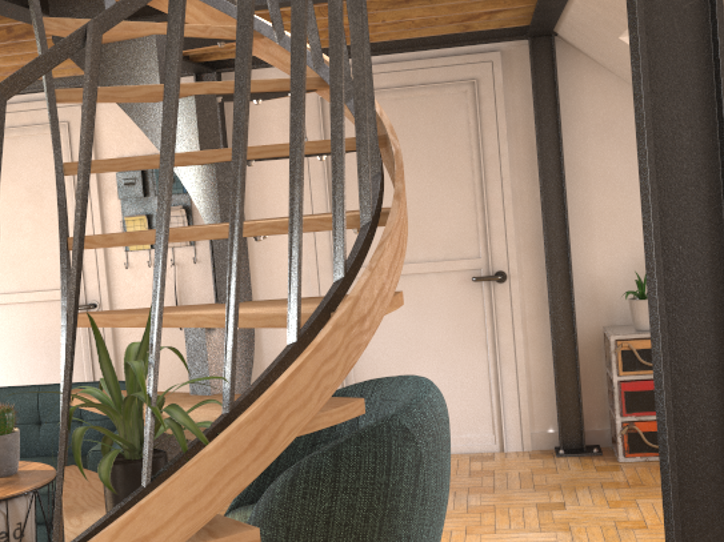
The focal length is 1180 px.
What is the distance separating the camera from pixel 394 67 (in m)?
6.82

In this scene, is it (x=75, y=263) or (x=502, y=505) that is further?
(x=502, y=505)

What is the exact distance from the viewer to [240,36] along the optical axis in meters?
2.78

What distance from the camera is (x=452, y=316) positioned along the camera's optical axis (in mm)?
6932

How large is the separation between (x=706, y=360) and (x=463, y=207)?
479cm

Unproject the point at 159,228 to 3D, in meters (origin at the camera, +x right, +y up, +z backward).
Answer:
(-0.46, 0.10, -2.65)

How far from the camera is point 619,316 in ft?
22.5

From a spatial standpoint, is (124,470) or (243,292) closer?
(124,470)

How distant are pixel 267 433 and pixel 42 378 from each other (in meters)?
4.86

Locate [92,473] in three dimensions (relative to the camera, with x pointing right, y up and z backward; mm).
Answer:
(-781, -589, -3387)

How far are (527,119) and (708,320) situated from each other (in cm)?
480

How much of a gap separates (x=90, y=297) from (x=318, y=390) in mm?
4578

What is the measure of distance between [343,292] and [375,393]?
4.45ft

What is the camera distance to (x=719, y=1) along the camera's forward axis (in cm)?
200

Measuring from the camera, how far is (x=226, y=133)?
22.8 feet

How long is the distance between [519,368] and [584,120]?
1.46 metres

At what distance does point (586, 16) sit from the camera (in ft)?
18.0

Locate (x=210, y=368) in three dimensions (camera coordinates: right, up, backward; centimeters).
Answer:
(-42, -27, -323)

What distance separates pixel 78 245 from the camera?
8.32 ft

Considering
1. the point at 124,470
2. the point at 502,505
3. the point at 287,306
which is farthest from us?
the point at 502,505

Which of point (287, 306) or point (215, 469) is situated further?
point (287, 306)

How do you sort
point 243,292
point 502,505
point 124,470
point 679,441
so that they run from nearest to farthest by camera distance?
point 679,441
point 124,470
point 243,292
point 502,505

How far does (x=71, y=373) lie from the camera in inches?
100
